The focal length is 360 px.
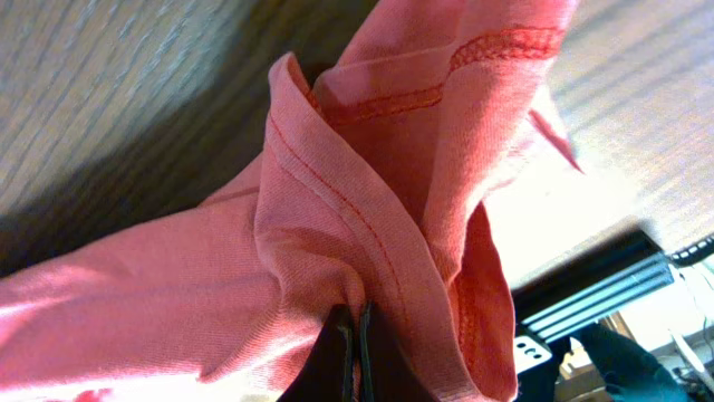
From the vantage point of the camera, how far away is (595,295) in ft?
0.84

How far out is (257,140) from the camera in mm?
152

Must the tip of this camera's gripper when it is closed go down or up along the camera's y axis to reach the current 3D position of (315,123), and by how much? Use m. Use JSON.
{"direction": "up", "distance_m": 0.058}

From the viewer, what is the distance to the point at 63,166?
0.15 meters

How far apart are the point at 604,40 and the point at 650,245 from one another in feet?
0.54

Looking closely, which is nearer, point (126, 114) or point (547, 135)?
point (126, 114)

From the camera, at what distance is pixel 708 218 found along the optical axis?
249 mm

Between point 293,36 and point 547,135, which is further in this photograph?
point 547,135

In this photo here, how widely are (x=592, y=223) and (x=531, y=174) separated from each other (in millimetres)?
77

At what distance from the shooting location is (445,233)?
0.345 feet

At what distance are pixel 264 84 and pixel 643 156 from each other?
0.665 feet

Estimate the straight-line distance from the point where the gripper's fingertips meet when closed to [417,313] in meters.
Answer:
0.02

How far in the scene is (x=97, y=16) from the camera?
11.4cm

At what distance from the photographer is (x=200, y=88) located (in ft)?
0.44

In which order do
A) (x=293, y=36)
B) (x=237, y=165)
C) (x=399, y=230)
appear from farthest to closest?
(x=237, y=165) → (x=293, y=36) → (x=399, y=230)

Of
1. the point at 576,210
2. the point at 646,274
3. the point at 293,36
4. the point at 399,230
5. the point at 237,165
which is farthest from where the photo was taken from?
the point at 646,274

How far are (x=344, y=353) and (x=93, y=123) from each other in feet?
0.43

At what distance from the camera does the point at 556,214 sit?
0.22 metres

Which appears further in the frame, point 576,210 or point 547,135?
point 576,210

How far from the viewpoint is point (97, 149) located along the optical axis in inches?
5.62

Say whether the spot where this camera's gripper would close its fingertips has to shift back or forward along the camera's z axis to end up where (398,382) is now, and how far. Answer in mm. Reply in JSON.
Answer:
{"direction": "back", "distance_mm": 37}

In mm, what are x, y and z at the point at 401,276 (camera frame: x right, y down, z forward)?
(13, 21, 99)

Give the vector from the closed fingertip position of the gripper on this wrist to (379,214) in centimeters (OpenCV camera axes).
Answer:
(0.8, -3.0, 0.8)

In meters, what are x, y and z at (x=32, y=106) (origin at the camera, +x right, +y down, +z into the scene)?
(-0.115, -0.033, 0.128)

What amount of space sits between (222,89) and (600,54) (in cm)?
15.6

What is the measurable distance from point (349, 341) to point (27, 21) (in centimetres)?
13.7

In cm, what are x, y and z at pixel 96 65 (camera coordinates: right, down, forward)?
(-8.8, -4.6, 12.3)
